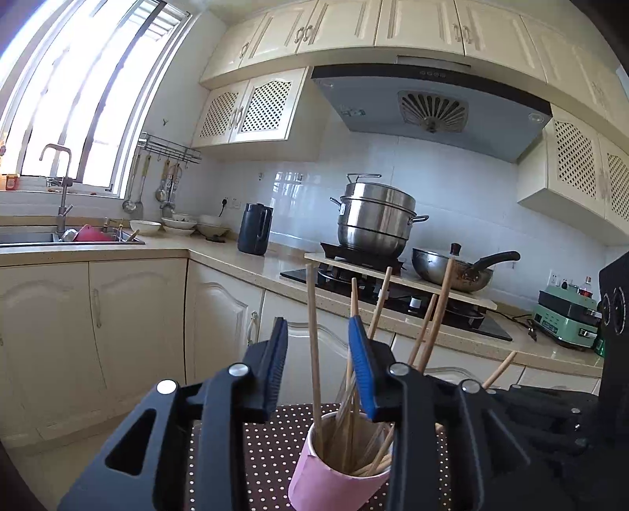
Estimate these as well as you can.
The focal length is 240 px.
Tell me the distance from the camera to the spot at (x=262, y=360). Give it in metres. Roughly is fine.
0.09 metres

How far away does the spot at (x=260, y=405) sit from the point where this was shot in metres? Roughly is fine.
0.07 metres

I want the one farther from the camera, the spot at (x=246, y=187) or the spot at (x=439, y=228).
the spot at (x=246, y=187)

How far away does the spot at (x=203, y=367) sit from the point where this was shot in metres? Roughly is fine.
0.95 metres

